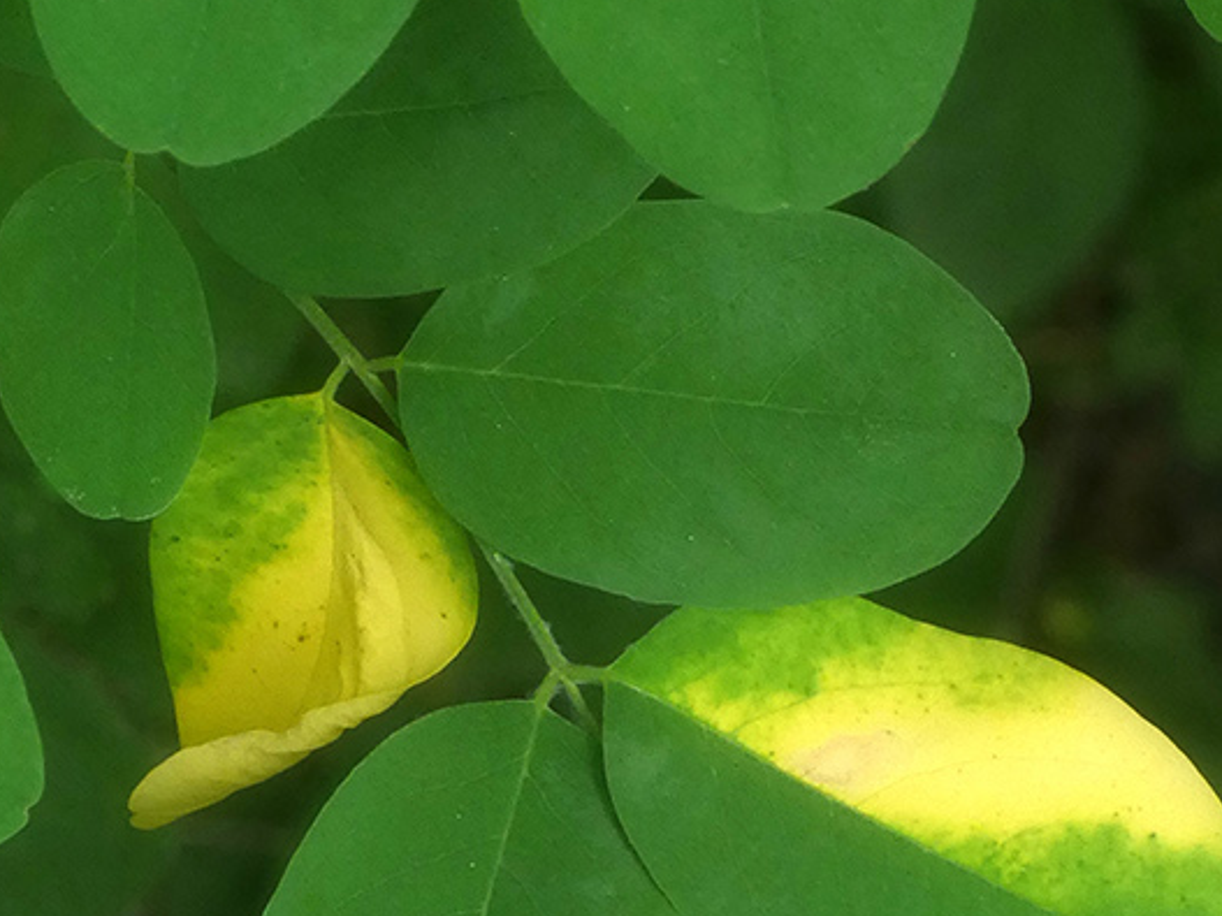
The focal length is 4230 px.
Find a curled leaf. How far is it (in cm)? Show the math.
Position in the image: (295, 594)
Edge pixels: (165, 824), (372, 425)
Size in the image = sqrt((372 - 165)^2 + (824 - 425)^2) = 449 px
Real size ≈ 2.5 cm
Distance = focal length * real size / size in the image = 4230 * 2.5 / 449 = 23.6 cm
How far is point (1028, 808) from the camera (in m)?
0.227
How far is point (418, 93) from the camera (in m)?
0.229
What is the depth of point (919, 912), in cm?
22.7
